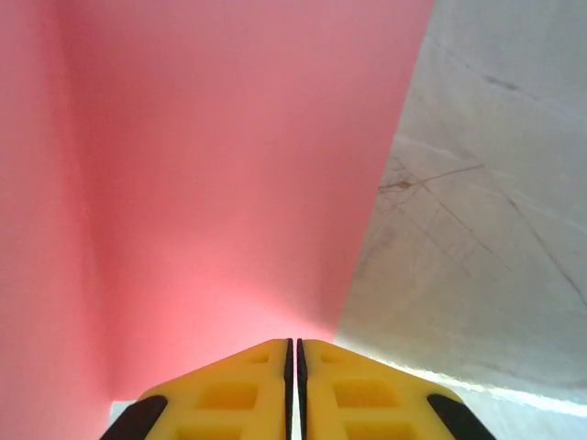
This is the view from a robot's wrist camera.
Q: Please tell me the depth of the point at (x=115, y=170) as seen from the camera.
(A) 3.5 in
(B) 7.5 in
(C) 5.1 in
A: A
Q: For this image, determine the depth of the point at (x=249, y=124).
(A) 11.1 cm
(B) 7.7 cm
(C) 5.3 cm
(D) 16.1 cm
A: B
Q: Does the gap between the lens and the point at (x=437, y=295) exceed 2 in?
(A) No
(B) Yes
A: B
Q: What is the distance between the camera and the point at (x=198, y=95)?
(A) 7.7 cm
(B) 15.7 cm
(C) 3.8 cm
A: A
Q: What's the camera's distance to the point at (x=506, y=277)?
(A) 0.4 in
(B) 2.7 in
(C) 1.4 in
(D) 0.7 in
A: B
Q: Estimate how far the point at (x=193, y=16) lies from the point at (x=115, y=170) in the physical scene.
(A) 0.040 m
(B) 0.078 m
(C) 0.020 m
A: A
